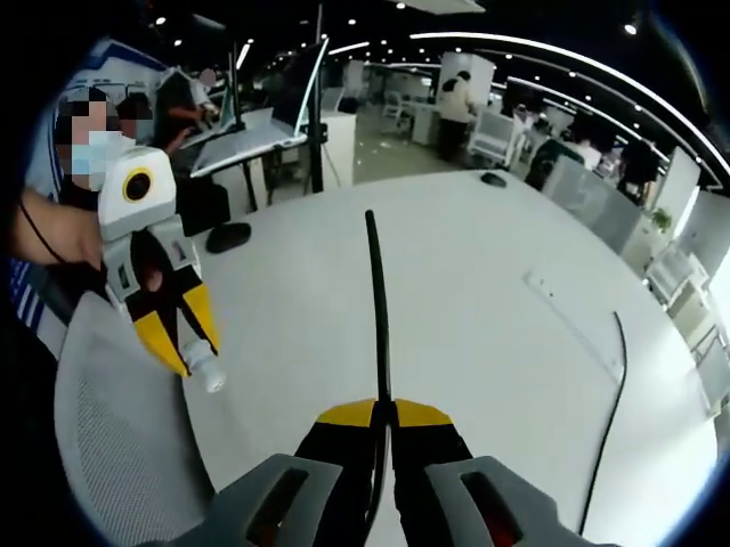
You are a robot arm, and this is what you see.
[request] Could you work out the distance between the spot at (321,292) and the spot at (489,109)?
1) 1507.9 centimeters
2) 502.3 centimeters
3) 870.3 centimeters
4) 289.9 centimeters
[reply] 4
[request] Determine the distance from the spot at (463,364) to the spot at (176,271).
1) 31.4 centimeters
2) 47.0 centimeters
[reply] 1
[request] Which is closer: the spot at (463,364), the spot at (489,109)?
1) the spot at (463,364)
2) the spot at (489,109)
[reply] 1
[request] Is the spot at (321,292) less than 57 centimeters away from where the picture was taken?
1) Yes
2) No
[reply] 1
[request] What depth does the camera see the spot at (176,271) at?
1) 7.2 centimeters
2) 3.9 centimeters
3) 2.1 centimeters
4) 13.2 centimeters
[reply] 4
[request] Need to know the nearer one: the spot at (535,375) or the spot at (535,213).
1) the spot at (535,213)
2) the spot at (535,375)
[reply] 2
